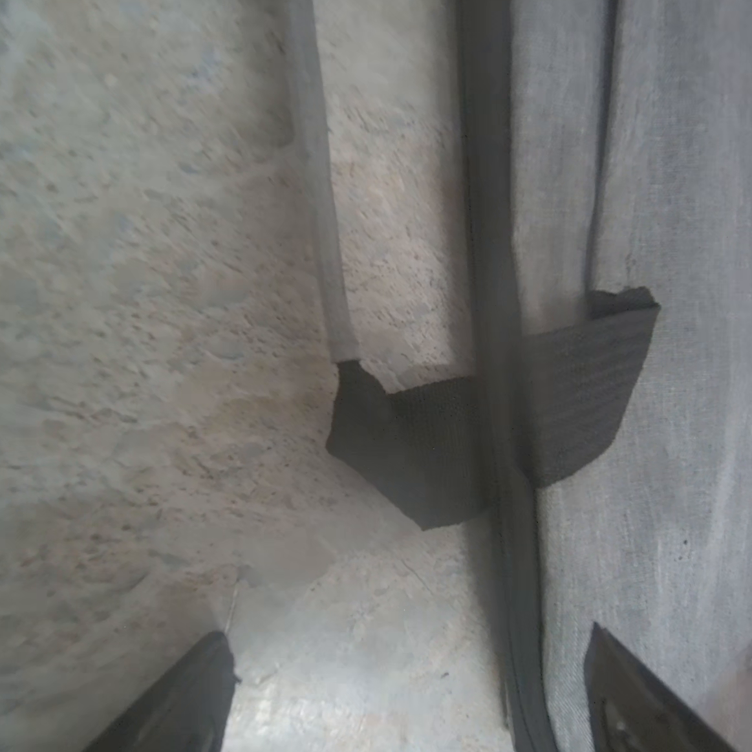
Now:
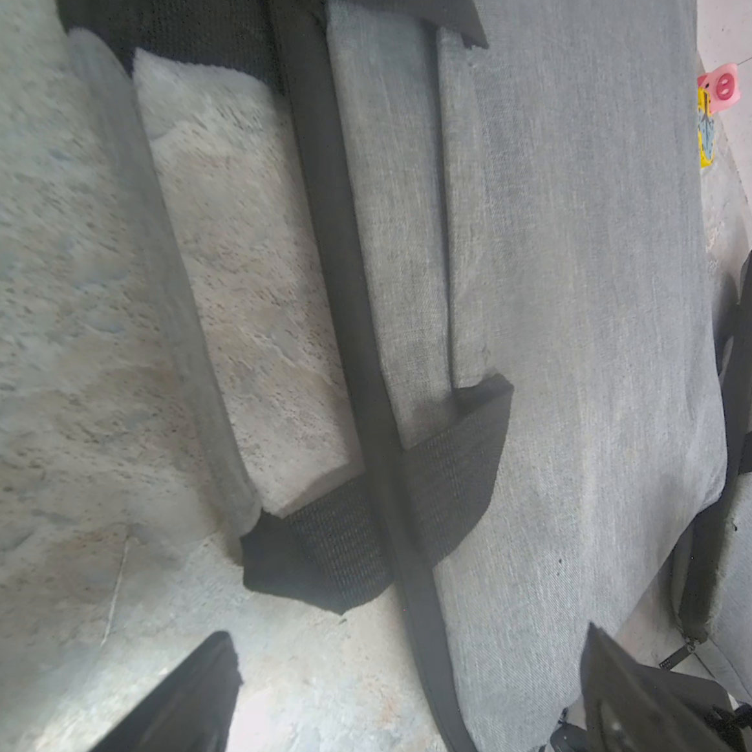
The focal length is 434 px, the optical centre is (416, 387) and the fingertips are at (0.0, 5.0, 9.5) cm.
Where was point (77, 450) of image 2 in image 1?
[193, 486]
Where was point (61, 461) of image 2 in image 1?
[176, 499]
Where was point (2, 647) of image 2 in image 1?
[114, 694]
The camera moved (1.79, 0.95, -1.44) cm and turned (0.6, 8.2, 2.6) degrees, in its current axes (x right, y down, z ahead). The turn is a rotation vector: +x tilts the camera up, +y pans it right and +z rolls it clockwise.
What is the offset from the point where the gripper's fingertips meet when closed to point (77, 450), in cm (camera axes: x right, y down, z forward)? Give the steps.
In image 1: (193, 486)
Lens distortion: small
Corrected for the turn = (193, 486) rotated by (-0.6, -8.2, -2.6) degrees = (112, 512)
Shift in y = 512 − 450 = 62 px
Pixels from centre = 512 − 387 = 125 px
Depth = (focal length × move down − pixels from centre × move ahead) / shift = (434 × 0.95 − 125 × (-1.44)) / 62 = (412.3 − (-180)) / 62 = 592.3 / 62 = 9.6 cm
Right of the camera = (x − centre x) × depth / focal length = (77 − 416) × 9.6 / 434 = -7.5 cm
Down from the camera = (y − centre y) × depth / focal length = (450 − 387) × 9.6 / 434 = 1.4 cm
From the fingertips = (right, down, depth) − fingertips = (-7.5, 1.4, 9.6) − (0.0, 5.0, 9.5) = (-7.5, -3.6, 0.1) cm
Between the fingers? no
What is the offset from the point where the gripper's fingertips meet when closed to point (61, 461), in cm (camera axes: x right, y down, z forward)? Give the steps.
In image 1: (176, 499)
Lens distortion: small
Corrected for the turn = (176, 499) rotated by (-0.6, -8.2, -2.6) degrees = (93, 528)
Shift in y = 528 − 461 = 67 px
Pixels from centre = 528 − 387 = 141 px
Depth = (focal length × move down − pixels from centre × move ahead) / shift = (434 × 0.95 − 141 × (-1.44)) / 67 = (412.3 − (-203.04)) / 67 = 615.34 / 67 = 9.2 cm
Right of the camera = (x − centre x) × depth / focal length = (61 − 416) × 9.2 / 434 = -7.5 cm
Down from the camera = (y − centre y) × depth / focal length = (461 − 387) × 9.2 / 434 = 1.6 cm
From the fingertips = (right, down, depth) − fingertips = (-7.5, 1.6, 9.2) − (0.0, 5.0, 9.5) = (-7.5, -3.4, -0.3) cm
Between the fingers? no
